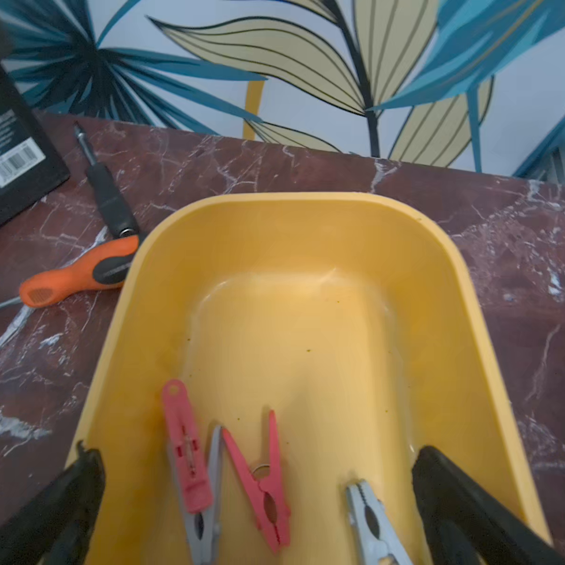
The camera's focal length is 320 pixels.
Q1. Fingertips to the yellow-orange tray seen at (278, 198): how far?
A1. Roughly 12.6 centimeters.

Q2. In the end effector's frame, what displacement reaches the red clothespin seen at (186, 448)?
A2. Left by 3.8 centimeters, down by 5.8 centimeters, forward by 4.7 centimeters.

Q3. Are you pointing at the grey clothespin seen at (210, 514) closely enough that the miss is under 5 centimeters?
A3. No.

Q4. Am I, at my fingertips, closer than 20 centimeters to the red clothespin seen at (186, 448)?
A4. Yes.

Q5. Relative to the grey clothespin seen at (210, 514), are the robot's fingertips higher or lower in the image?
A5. Higher.

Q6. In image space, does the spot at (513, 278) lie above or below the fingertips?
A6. Above.

